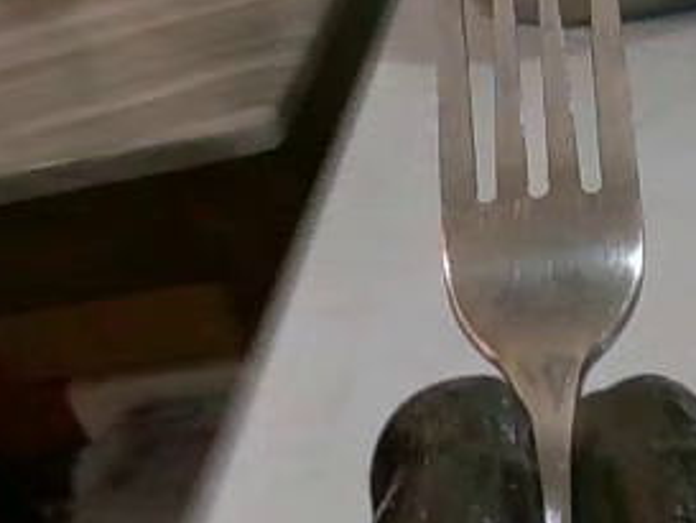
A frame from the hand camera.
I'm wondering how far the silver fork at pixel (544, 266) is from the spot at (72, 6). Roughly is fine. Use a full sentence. In the real scene, the spot at (72, 6) and the silver fork at pixel (544, 266) are separated by 81 centimetres, point to point.
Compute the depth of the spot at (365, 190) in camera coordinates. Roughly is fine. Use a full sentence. The distance from the camera to the spot at (365, 190) comes out to 39 centimetres.
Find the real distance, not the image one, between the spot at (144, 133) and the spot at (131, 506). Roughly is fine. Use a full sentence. Measured in 3D, the distance from the spot at (144, 133) to the spot at (131, 506) is 60 centimetres.
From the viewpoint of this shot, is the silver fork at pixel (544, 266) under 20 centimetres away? Yep
